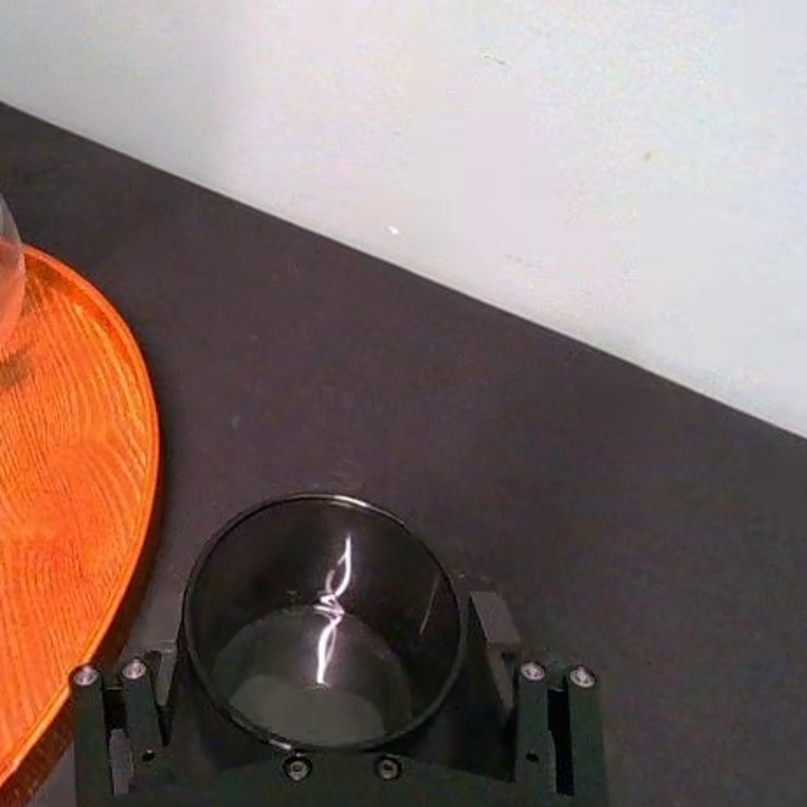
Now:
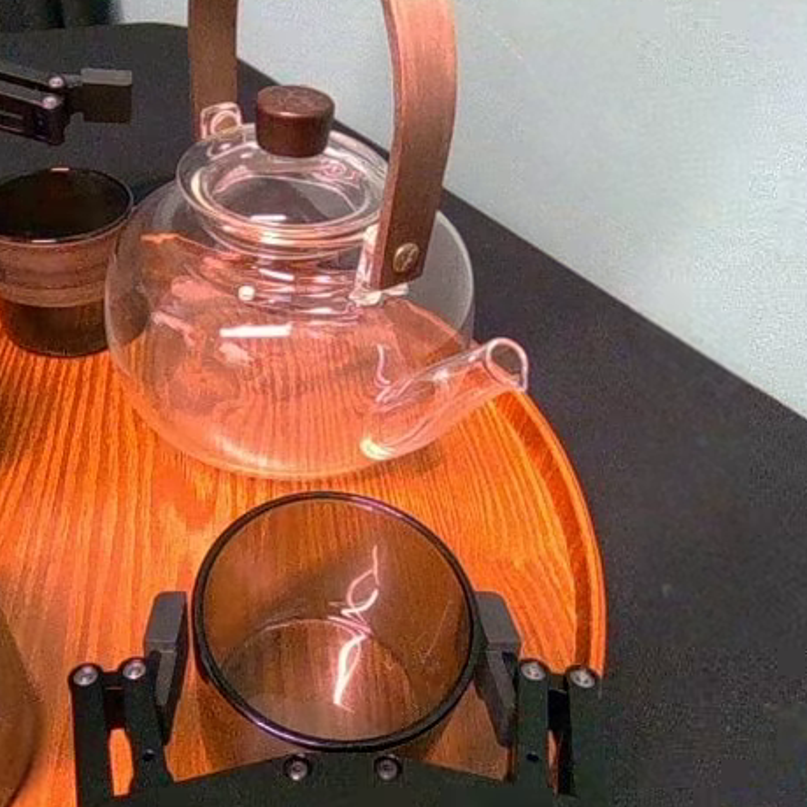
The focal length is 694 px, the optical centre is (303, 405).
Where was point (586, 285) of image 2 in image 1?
[178, 180]
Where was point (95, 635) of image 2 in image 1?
out of view
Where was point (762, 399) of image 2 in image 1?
[326, 243]
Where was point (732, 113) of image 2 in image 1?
out of view
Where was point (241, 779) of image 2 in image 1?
on the gripper
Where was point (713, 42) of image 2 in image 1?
out of view
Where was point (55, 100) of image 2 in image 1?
out of view
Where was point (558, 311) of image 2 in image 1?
[150, 209]
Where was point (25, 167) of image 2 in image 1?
out of view
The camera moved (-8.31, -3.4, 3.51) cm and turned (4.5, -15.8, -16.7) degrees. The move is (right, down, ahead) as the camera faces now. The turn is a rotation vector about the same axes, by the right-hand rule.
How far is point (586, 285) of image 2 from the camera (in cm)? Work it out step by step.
Match in image 1: (178, 180)
Lens distortion: small
Without the rotation = (178, 180) rotated by (-4.5, 15.8, 16.7) degrees = (430, 240)
Shift in x = 430 - 586 = -156 px
Pixels from centre = 430 - 303 = 127 px
Depth = (focal length * move right - pixels from centre * move ahead) / shift = (694 * (-8.31) - 127 * 3.51) / (-156) = (-5767.14 - 445.77) / (-156) = -6212.91 / (-156) = 39.8 cm
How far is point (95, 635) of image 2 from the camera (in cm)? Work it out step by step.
Match in image 1: out of view, so can't triangulate
Estimated depth: about 21.5 cm
